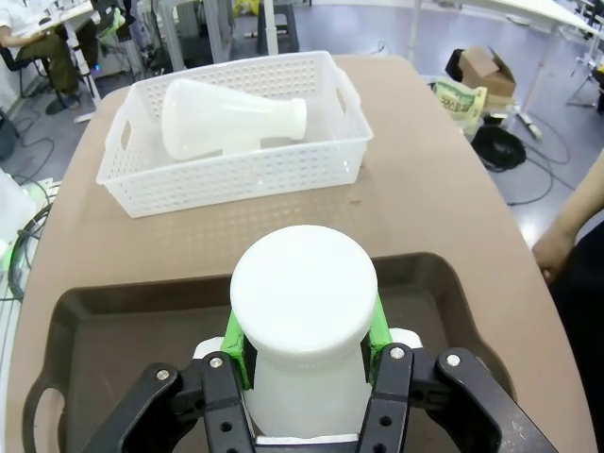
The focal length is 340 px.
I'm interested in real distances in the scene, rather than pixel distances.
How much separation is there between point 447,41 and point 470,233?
3.01 m

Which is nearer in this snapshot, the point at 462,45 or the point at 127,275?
the point at 127,275

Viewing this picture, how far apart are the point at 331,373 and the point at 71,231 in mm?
394

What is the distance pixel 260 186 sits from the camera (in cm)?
36.2

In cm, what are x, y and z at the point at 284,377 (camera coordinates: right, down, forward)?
(-0.7, 5.1, 11.4)

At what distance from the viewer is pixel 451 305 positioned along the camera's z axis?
0.906 ft

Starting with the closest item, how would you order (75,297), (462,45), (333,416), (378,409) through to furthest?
(378,409)
(333,416)
(75,297)
(462,45)

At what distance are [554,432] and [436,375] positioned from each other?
0.844ft

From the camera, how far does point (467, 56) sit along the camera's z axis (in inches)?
64.24

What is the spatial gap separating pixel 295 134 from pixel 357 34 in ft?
9.15

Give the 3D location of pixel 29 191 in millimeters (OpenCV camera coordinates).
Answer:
(-610, -94, 588)

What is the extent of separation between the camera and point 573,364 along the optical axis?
246 millimetres

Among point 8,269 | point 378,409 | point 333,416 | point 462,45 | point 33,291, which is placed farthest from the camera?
point 462,45

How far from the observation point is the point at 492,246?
331 mm

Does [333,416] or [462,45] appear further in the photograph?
[462,45]

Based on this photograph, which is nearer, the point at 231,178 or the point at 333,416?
the point at 333,416

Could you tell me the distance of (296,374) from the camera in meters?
0.11

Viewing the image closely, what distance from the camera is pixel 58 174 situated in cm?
176.4

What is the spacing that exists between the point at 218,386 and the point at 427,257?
0.24 metres

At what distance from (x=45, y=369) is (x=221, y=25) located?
2.58m

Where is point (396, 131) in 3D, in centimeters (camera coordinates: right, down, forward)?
(12.8, -13.9, 44.4)

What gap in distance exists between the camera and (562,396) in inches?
9.05

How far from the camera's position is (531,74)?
2266 mm
